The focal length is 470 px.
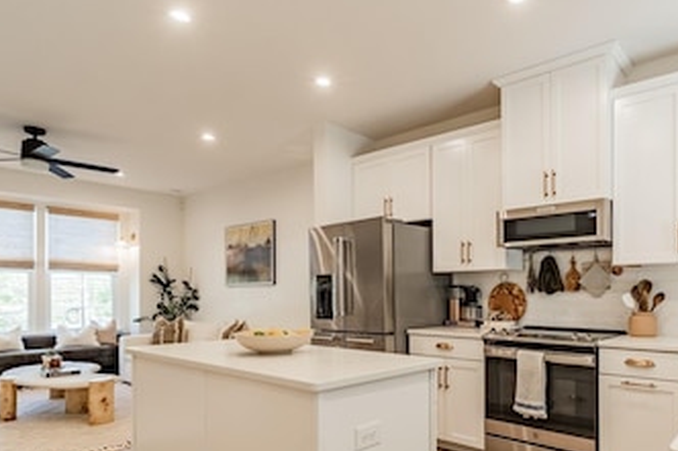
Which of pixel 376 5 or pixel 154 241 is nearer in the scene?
pixel 376 5

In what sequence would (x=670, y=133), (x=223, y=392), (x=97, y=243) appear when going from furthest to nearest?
(x=97, y=243) > (x=670, y=133) > (x=223, y=392)

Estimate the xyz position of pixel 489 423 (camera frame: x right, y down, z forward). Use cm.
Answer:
(104, 136, 294)

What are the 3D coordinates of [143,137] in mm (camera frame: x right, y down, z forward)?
(-1870, -819, 5438)

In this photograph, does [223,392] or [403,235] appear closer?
[223,392]

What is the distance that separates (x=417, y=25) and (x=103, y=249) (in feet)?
21.1

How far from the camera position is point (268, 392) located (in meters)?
1.70

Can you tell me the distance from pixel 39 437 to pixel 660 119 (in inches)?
206

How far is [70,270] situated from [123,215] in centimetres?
110

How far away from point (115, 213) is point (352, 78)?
559cm

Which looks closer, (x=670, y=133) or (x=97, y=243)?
(x=670, y=133)

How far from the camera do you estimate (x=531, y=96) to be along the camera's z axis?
3271mm

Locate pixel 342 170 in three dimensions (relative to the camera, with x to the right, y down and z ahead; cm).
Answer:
(10, -49, 469)

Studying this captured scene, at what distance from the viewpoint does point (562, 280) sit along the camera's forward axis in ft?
10.7

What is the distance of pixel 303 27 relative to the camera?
309 centimetres

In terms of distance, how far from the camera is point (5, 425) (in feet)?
15.1

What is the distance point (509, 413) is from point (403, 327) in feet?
3.55

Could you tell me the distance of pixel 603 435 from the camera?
93.8 inches

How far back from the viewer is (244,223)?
698 cm

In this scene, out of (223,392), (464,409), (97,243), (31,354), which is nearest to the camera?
(223,392)

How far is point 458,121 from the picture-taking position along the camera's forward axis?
14.1 ft

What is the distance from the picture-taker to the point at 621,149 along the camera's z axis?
111 inches

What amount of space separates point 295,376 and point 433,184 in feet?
8.71
